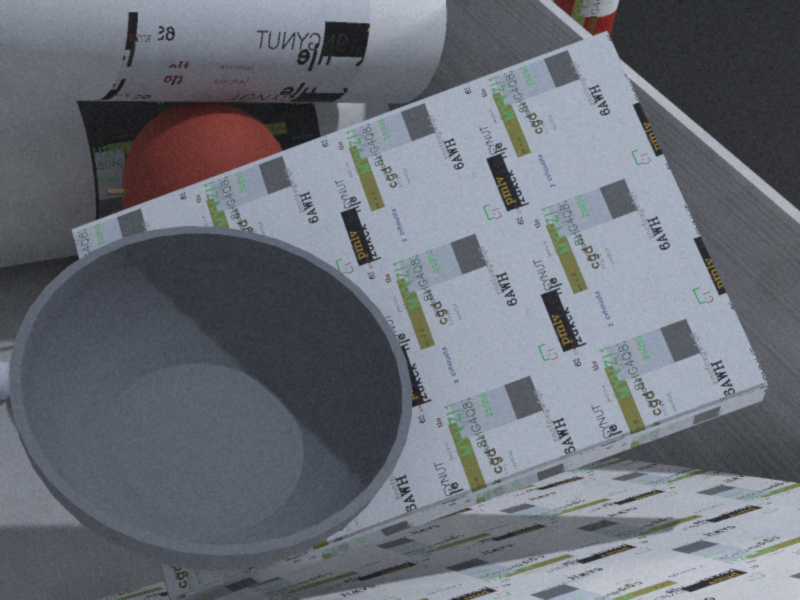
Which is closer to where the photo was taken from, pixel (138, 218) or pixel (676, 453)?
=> Pixel (138, 218)
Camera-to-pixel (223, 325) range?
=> Roughly 43.9 centimeters
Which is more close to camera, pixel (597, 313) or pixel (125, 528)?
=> Pixel (125, 528)
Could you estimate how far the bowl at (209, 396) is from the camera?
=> Roughly 43.1 centimeters
